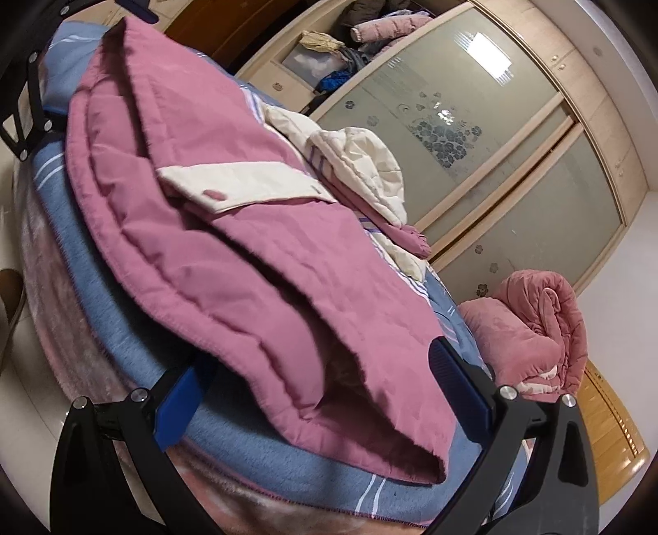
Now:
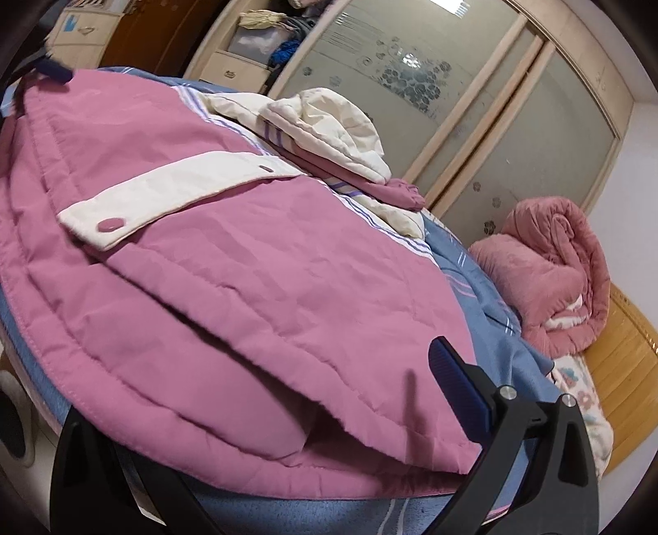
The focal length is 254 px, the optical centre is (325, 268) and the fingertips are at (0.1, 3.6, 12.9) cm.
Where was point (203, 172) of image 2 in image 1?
[275, 178]
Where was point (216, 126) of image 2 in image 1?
[278, 139]
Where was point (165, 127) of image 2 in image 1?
[247, 129]
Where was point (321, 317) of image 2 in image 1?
[354, 308]
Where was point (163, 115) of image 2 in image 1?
[242, 116]
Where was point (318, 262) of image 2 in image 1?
[353, 271]
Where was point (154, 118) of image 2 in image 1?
[239, 118]
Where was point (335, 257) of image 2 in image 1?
[363, 272]
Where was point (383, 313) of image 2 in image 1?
[389, 322]
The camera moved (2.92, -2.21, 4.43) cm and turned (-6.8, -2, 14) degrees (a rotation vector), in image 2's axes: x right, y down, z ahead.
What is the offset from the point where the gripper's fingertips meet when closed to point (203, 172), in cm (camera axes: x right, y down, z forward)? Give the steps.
Same point in image 1: (275, 178)
Lens distortion: too large to triangulate
Depth by eye ≈ 15.8 cm
Right of the camera ≈ -8.8 cm
Down from the camera ≈ -6.9 cm
Offset = (right, down, depth) − fingertips = (-8.8, -6.9, 15.8) − (0.1, 3.6, 12.9) = (-8.9, -10.5, 2.9) cm
Would the fingertips close on that exact spot? no
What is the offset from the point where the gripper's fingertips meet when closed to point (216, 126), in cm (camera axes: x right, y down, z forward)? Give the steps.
Same point in image 1: (278, 139)
Lens distortion: too large to triangulate
Depth by eye ≈ 23.5 cm
Right of the camera ≈ -12.4 cm
Down from the camera ≈ -16.1 cm
Offset = (right, down, depth) − fingertips = (-12.4, -16.1, 23.5) − (0.1, 3.6, 12.9) = (-12.5, -19.7, 10.6) cm
Would the fingertips close on that exact spot? no
